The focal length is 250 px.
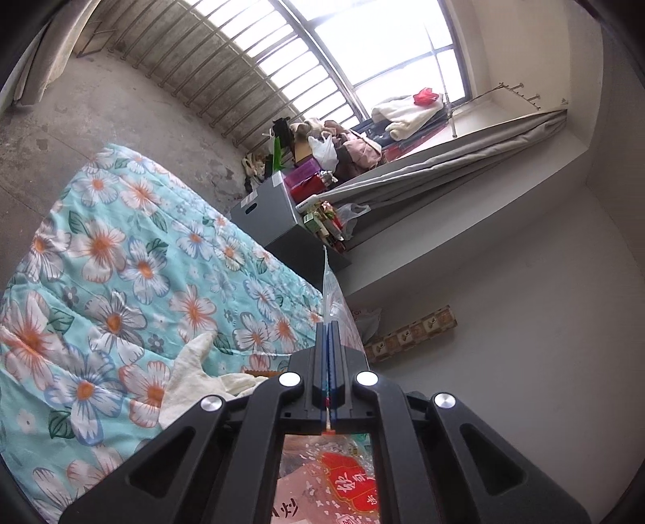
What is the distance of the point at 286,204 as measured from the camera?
1010 millimetres

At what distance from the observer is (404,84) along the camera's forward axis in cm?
185.1

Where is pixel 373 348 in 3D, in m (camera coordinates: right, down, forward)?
(0.360, 0.546, 1.670)

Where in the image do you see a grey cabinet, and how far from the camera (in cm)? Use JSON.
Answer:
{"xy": [266, 210], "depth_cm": 106.4}

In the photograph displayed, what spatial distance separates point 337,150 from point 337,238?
0.60 m

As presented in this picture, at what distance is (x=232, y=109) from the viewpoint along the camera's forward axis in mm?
1560

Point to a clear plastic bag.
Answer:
[331, 294]

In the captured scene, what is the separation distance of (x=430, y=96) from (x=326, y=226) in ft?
4.78

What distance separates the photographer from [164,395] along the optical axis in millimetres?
157

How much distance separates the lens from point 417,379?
163.6 cm

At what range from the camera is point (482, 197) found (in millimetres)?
1222

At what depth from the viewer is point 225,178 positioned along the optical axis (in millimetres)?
1447

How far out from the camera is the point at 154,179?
0.27m

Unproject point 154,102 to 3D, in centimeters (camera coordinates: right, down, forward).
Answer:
(-106.8, -106.9, 101.9)

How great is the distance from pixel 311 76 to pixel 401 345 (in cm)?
213.3

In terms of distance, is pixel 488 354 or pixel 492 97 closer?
pixel 488 354

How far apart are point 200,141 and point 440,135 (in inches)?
70.71

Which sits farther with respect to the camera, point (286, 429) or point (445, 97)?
point (445, 97)

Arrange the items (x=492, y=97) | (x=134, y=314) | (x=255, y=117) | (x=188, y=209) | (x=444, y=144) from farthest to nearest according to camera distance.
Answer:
(x=492, y=97), (x=255, y=117), (x=444, y=144), (x=188, y=209), (x=134, y=314)
